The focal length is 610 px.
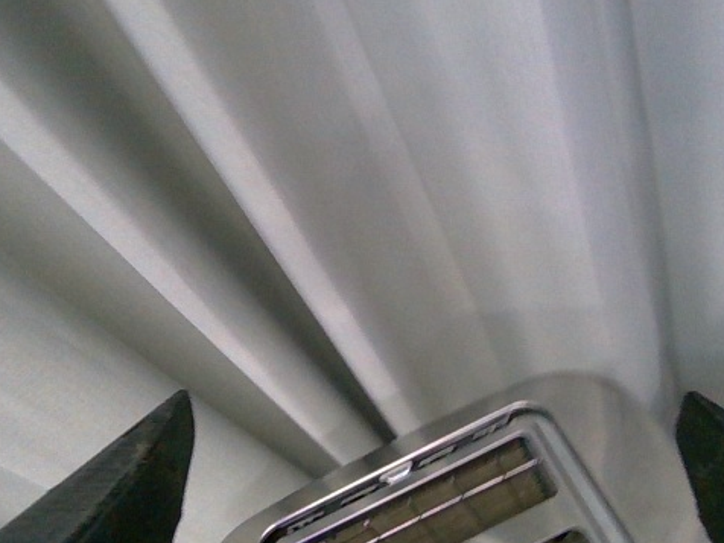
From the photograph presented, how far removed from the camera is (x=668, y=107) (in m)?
0.356

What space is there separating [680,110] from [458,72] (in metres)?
0.153

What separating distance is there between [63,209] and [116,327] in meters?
0.074

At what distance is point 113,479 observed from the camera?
0.076 meters

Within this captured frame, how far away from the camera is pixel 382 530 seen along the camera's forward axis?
0.301 m

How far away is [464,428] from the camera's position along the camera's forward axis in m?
0.310

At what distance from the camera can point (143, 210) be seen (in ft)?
0.942

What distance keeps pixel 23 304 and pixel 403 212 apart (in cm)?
21.4

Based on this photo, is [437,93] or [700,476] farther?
[437,93]

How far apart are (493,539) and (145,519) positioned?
0.223 m

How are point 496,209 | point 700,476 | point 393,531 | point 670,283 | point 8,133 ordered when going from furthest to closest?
point 670,283
point 496,209
point 393,531
point 8,133
point 700,476

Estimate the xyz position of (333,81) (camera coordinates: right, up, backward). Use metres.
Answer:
(-0.015, 0.101, -0.321)

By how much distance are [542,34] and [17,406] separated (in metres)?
0.301

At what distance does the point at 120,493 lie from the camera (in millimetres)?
76

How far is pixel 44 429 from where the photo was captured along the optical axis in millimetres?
308

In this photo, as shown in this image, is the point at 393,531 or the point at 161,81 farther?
the point at 393,531

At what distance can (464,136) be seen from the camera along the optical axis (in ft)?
1.080

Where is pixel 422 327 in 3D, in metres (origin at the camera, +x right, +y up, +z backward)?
(0.042, -0.039, -0.417)

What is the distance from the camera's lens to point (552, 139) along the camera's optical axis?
30.1cm

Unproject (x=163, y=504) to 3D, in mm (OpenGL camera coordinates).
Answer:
(-28, -33, -87)

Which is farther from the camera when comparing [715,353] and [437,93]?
[715,353]

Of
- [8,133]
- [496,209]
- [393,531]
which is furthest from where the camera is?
[496,209]

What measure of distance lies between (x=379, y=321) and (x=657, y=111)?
211 millimetres
